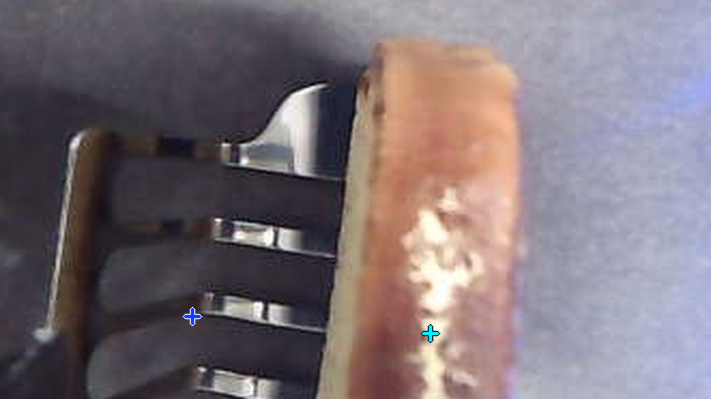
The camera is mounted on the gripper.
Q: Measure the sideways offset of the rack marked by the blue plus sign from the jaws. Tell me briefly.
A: It comes to 5.3 cm to the left.
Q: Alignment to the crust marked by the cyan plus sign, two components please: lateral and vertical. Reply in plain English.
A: 0.3 cm to the right and 2.4 cm up to line up with the crust marked by the cyan plus sign.
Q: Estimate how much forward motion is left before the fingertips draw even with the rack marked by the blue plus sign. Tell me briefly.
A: That'd be 10.2 cm.
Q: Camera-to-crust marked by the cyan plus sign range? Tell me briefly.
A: Looks like 9.3 cm.
